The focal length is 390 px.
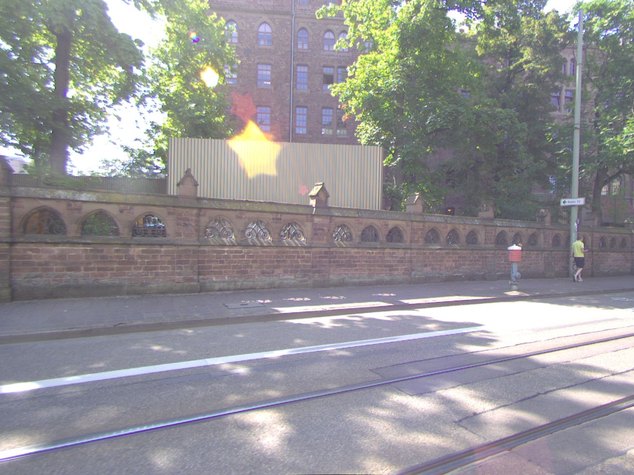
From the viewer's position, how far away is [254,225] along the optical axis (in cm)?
1219

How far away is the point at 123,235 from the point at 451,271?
32.9 ft

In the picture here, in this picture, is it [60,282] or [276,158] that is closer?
[60,282]

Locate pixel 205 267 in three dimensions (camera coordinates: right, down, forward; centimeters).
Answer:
(-271, 70, 970)

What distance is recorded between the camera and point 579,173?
20.2m

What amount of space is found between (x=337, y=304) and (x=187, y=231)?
394 cm

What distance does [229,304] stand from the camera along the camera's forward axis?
8.09m

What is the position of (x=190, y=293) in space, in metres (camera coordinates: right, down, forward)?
(-2.89, 1.24, 9.13)

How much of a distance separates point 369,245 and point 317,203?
211 cm

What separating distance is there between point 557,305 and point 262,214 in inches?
301

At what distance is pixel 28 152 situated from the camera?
21.7 metres

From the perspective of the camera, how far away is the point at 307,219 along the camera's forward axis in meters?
10.8

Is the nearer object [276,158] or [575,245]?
[276,158]

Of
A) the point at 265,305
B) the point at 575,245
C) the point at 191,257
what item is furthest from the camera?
the point at 575,245

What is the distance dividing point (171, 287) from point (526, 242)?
13284 mm

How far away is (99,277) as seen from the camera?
344 inches

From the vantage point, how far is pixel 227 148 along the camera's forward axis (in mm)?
13616

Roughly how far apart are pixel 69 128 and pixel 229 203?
25.1ft

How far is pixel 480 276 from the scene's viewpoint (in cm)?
1394

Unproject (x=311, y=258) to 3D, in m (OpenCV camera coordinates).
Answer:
(-0.15, 0.56, 10.81)

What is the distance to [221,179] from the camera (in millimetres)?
13494

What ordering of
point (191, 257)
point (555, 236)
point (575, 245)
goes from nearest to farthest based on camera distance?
point (191, 257) < point (575, 245) < point (555, 236)

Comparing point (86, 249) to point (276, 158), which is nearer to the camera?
point (86, 249)
